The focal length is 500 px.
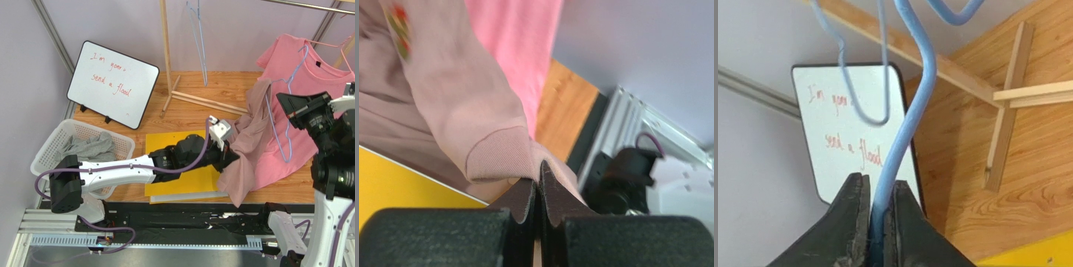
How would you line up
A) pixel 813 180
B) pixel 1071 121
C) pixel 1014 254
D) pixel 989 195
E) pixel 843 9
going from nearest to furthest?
1. pixel 1014 254
2. pixel 843 9
3. pixel 1071 121
4. pixel 989 195
5. pixel 813 180

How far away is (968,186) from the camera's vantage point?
789 mm

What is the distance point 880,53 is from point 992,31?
0.723 ft

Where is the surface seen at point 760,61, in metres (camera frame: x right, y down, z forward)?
(-0.279, -0.149, 1.032)

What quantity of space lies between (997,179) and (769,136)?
0.57m

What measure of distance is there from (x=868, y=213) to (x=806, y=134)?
0.98m

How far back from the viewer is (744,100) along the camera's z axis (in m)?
1.10

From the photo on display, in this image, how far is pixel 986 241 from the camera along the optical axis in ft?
2.37

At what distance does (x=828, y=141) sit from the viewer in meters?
0.98

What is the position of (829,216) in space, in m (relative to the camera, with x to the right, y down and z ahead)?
(-0.014, 0.017, 0.106)

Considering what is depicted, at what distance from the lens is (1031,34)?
0.80 m

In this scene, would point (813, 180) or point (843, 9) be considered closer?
point (843, 9)

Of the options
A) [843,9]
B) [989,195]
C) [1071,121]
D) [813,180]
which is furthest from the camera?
[813,180]

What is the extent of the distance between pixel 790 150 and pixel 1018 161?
587mm

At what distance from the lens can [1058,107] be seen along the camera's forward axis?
0.70 meters

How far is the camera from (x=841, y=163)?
0.95 meters

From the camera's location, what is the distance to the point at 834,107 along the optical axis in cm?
91.2

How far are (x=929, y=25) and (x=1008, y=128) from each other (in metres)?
0.26

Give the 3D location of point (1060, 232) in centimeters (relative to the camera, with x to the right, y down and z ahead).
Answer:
(20.5, 12.2, 63.0)

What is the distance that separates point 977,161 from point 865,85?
0.697ft

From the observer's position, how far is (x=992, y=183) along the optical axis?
2.452ft
